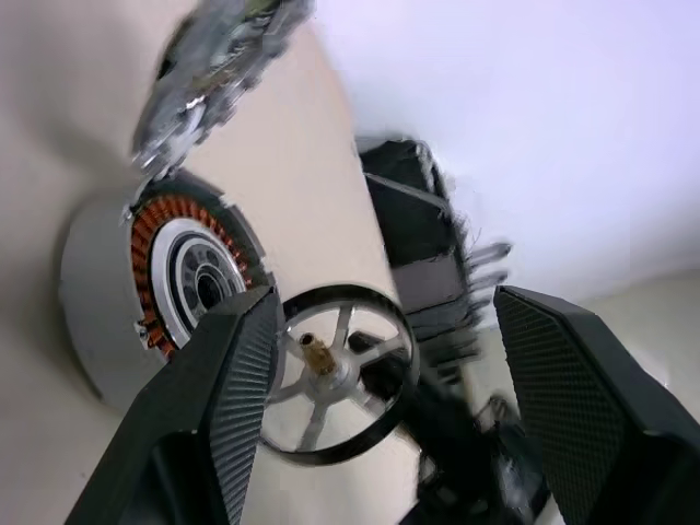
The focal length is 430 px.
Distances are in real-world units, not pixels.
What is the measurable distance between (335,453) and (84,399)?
9.5cm

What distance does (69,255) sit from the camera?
0.123 meters

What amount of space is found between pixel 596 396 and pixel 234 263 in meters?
0.149

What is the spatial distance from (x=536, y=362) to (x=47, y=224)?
0.140m

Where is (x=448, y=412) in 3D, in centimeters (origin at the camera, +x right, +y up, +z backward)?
(4.4, -6.5, -18.9)

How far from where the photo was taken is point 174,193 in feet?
0.527

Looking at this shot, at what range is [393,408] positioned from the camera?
0.179 metres

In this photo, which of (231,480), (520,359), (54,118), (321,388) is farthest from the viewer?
(321,388)

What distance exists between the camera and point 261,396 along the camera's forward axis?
0.098 meters

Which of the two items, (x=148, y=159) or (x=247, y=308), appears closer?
(x=247, y=308)

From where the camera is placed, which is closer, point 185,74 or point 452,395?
point 185,74

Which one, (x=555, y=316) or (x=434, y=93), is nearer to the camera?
(x=555, y=316)

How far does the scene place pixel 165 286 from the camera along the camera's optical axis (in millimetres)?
136

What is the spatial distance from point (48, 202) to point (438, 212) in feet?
2.628

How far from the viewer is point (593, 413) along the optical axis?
0.212 ft

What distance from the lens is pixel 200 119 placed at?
0.145m

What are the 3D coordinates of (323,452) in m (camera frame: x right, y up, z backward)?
(-0.010, -0.078, -0.177)

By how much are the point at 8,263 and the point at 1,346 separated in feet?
0.075

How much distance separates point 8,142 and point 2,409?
76 mm

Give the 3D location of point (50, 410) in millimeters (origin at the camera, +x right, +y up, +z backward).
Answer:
(-79, -39, -112)

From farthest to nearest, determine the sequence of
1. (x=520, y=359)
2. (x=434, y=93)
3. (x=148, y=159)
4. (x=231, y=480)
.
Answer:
(x=434, y=93) → (x=148, y=159) → (x=520, y=359) → (x=231, y=480)

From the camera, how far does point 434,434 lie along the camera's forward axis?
186 millimetres

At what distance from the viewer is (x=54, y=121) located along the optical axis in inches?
5.60
